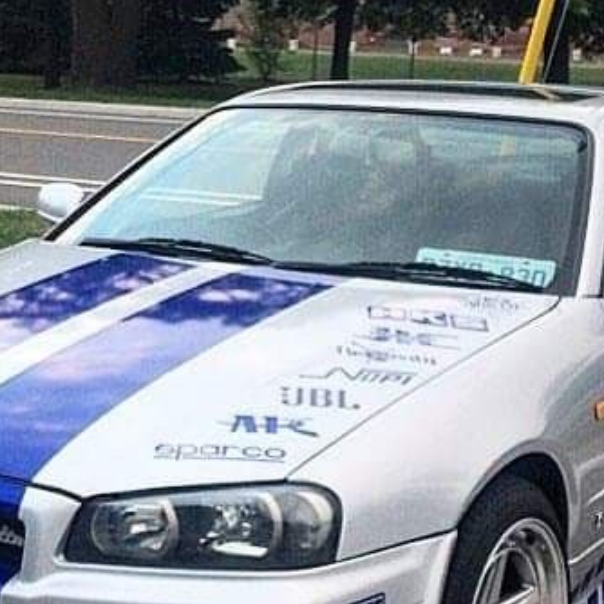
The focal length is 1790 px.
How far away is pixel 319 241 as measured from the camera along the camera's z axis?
4.61 metres

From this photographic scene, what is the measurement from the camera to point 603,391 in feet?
13.5

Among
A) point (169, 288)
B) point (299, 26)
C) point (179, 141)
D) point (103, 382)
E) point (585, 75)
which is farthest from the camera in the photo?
point (585, 75)

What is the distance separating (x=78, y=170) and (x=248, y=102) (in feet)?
40.6

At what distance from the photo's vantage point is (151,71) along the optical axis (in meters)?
40.7

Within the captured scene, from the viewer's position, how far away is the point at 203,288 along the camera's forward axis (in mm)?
4295

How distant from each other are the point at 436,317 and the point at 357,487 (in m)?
0.85

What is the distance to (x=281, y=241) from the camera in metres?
4.65

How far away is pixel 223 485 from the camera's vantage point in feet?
10.7

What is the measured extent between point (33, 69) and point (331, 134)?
38.6 m

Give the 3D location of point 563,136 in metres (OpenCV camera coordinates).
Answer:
(0.69, -0.44, 4.78)

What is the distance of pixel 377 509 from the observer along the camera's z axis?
3.31m

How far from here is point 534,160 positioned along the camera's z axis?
4717 millimetres

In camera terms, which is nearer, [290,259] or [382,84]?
[290,259]

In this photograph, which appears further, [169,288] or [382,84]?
[382,84]

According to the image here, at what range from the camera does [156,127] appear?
24.3m

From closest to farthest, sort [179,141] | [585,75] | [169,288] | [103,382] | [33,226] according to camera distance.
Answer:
[103,382]
[169,288]
[179,141]
[33,226]
[585,75]

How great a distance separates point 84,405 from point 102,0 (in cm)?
3227

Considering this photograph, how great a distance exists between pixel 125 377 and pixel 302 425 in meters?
0.44

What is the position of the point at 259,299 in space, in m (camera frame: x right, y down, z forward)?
(-0.10, -0.01, 4.20)

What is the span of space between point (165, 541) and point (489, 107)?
214 centimetres

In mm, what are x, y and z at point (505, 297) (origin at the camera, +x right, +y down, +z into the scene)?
(481, -10, 4236)
